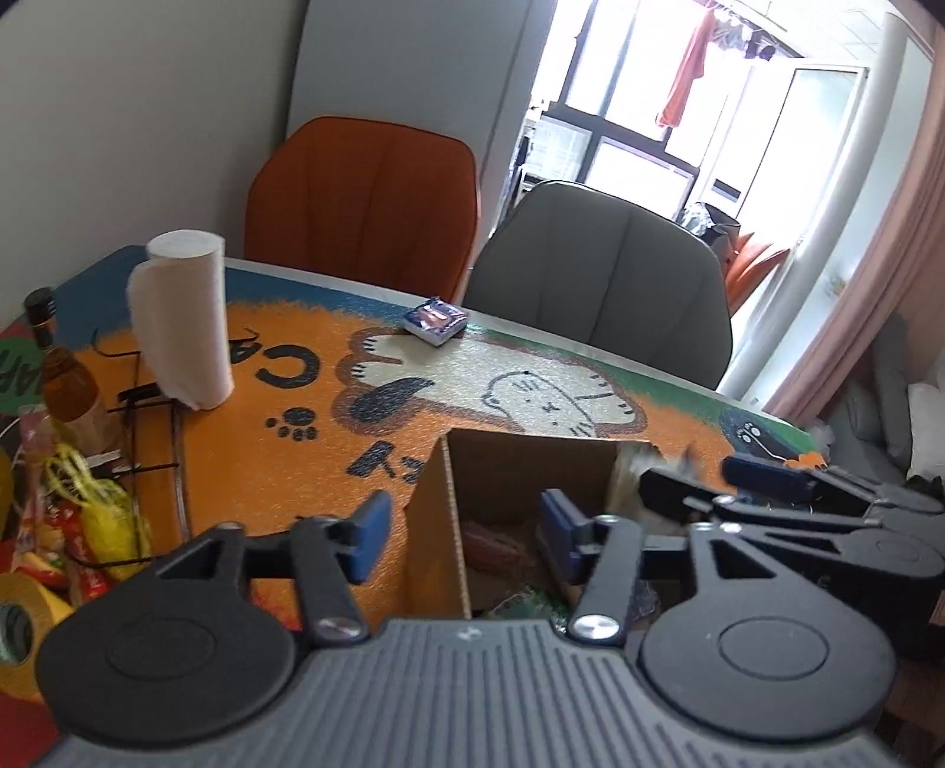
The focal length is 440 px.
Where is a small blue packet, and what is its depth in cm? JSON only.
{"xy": [436, 319], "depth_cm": 49.0}
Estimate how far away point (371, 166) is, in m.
0.761
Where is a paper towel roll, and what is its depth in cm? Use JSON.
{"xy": [181, 321], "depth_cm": 26.5}
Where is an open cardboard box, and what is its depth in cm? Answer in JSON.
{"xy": [449, 509], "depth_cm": 21.1}
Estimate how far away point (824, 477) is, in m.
0.165
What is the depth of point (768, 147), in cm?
174.8
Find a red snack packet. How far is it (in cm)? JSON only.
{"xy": [498, 547], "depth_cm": 28.2}
